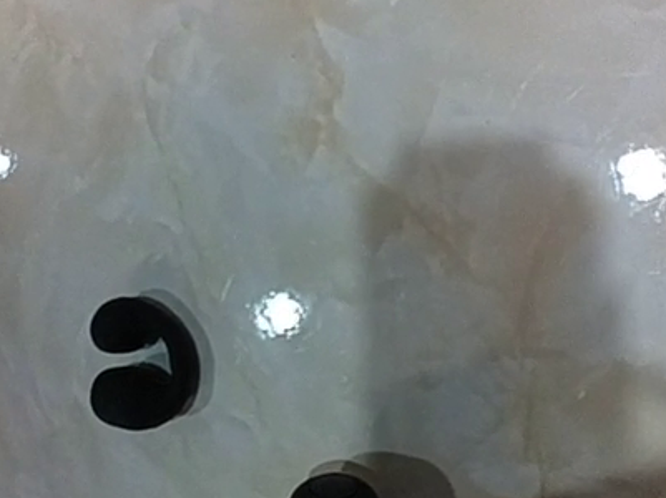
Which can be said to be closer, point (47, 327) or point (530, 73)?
point (530, 73)

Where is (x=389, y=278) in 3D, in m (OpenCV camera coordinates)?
(0.009, 0.005, 0.095)

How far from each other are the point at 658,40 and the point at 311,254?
6.9cm

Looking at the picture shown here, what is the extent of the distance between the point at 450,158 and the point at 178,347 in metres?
0.064

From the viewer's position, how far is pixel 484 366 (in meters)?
0.089

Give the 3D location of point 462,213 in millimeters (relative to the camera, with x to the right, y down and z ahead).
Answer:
(21, -6, 89)

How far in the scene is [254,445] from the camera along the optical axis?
106 mm

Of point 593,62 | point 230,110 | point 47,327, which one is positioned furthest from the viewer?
point 47,327

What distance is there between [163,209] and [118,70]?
1.37 inches

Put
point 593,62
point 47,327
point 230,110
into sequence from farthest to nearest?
point 47,327 → point 230,110 → point 593,62

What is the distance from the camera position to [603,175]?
0.080 metres

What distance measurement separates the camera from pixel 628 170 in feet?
0.259

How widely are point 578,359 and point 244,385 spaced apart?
0.062 metres

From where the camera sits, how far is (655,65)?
0.250ft

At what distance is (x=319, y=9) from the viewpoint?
0.097 meters

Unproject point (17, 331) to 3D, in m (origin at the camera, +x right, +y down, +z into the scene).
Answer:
(-0.084, 0.021, 0.134)

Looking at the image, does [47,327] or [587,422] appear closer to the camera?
[587,422]

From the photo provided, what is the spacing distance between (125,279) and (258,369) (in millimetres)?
37

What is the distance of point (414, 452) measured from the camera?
94 millimetres

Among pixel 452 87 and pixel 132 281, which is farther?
pixel 132 281

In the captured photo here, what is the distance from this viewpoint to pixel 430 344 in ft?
0.303

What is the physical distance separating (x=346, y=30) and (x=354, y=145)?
21 millimetres

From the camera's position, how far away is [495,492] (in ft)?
0.290
